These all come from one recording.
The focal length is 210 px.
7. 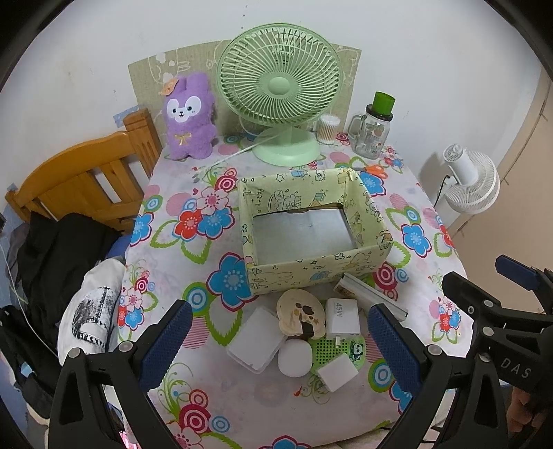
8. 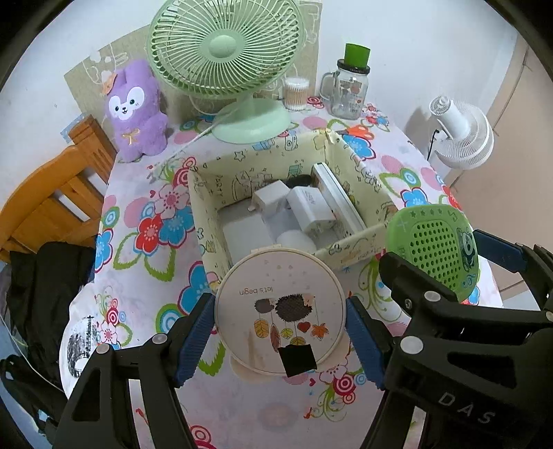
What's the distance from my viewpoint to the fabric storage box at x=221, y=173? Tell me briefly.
About 239mm.
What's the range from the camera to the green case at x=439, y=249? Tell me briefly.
Somewhere near 108mm.
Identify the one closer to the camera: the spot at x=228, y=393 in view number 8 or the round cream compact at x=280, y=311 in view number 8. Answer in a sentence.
The closer one is the round cream compact at x=280, y=311 in view number 8.
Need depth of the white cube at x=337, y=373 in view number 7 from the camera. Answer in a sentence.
Its depth is about 229mm.
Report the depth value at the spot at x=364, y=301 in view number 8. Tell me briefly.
Roughly 249mm.
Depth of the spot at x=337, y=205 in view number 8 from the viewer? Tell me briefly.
Depth: 254mm.
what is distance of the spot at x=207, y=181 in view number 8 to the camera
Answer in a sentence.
The spot at x=207, y=181 in view number 8 sits about 243mm away.
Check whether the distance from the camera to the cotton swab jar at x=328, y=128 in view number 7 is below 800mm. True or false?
true
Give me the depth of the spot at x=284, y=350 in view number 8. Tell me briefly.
Maybe 103mm.
